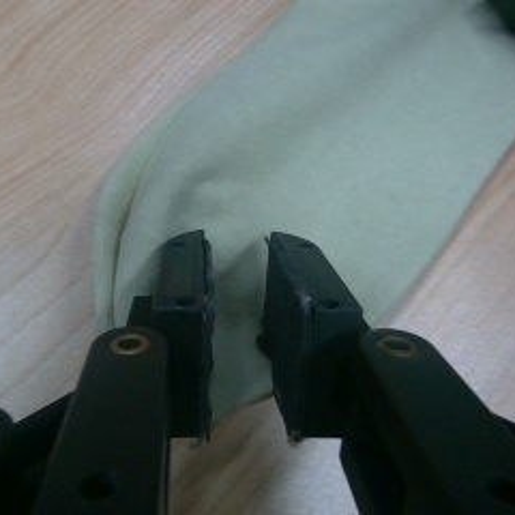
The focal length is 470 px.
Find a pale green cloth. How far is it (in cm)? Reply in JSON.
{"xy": [335, 144], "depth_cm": 11.4}
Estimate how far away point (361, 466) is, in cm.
7.0
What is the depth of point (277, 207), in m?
0.106
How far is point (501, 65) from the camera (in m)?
0.138
